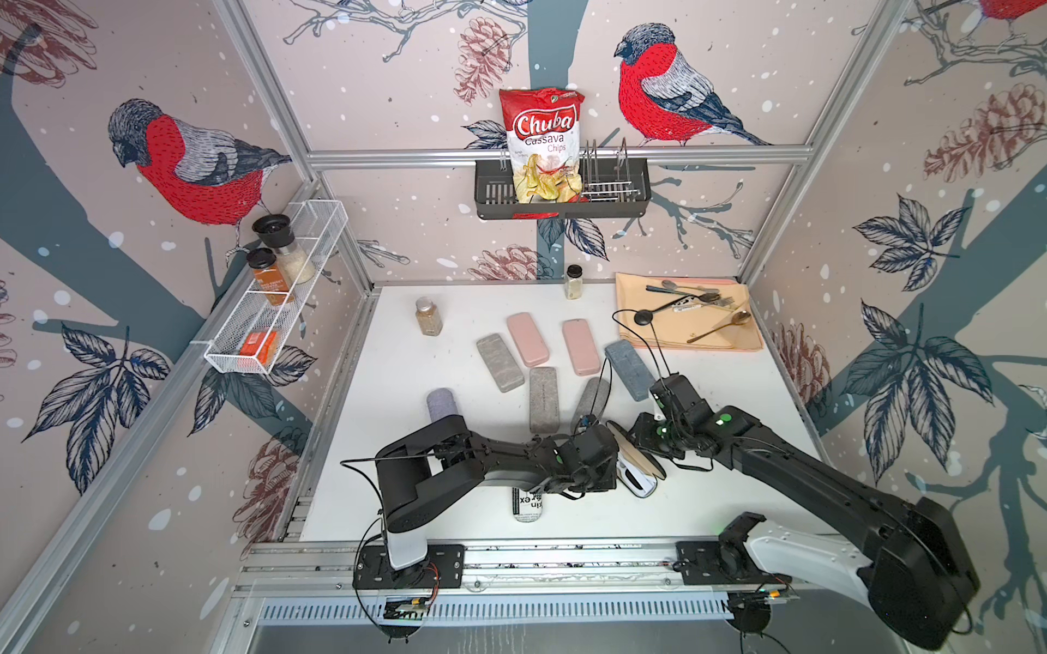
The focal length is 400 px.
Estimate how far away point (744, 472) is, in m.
0.559
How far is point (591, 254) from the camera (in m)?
1.232
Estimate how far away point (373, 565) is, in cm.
74.1
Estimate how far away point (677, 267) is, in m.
1.251
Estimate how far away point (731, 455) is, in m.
0.566
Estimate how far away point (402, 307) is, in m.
1.198
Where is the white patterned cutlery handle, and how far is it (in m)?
(687, 304), 1.164 m
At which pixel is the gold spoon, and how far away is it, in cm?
(742, 316), 111.5 cm
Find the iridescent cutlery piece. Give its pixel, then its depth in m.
(648, 286), 1.216 m
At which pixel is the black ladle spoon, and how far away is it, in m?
(643, 316), 1.134 m
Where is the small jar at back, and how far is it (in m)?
(575, 285), 1.148 m
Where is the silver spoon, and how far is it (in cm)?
(668, 283), 121.4 cm
